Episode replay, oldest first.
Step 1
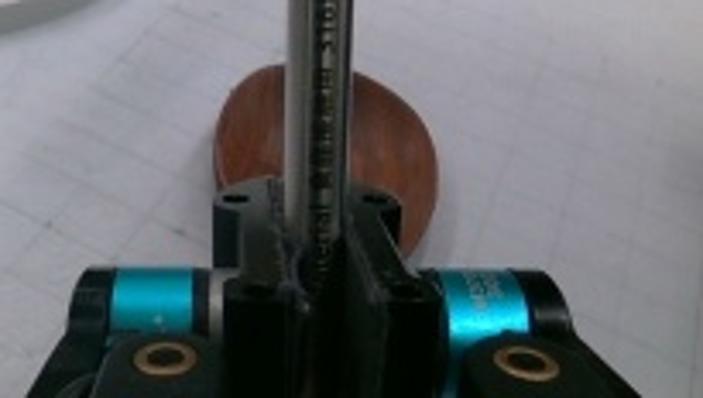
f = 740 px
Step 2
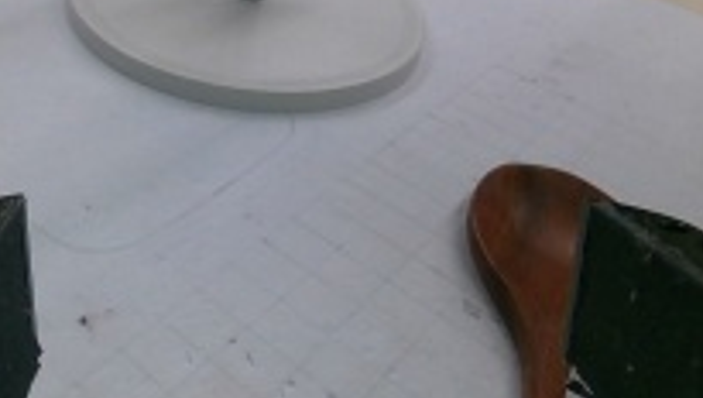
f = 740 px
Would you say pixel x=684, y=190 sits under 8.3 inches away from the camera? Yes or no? No
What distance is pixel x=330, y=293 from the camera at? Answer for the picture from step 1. Roughly 4 inches
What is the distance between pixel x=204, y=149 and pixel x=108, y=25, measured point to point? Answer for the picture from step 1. Roughly 3 inches
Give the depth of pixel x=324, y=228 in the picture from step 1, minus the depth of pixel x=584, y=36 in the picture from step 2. -16 inches
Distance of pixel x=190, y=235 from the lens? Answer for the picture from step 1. Roughly 9 inches
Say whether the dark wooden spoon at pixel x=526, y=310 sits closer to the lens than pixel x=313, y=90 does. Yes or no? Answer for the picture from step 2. Yes
